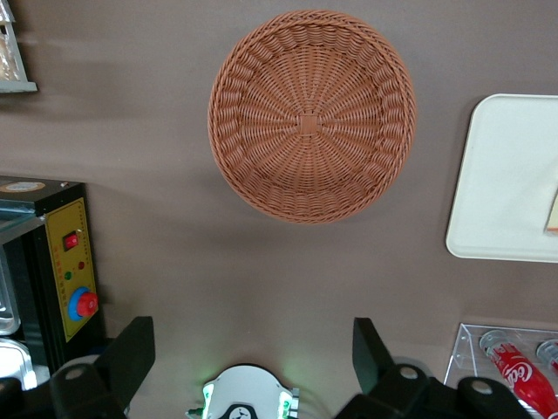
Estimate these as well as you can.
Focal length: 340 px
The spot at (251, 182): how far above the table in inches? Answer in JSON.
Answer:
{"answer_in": 1.2}
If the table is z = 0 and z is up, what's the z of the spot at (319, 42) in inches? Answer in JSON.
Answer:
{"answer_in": 0.8}
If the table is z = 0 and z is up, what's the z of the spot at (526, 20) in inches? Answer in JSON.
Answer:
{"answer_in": 0.0}
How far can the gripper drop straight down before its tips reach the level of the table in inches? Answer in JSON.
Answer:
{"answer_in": 16.2}
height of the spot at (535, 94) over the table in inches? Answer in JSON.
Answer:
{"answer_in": 0.0}
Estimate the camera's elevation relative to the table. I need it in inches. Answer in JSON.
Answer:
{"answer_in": 21.5}
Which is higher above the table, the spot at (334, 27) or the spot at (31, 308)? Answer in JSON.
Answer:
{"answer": "spot at (31, 308)"}
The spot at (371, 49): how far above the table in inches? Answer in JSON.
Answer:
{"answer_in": 1.9}
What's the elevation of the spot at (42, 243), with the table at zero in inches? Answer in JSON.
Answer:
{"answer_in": 4.6}
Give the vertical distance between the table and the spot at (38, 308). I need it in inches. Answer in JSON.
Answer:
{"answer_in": 5.1}
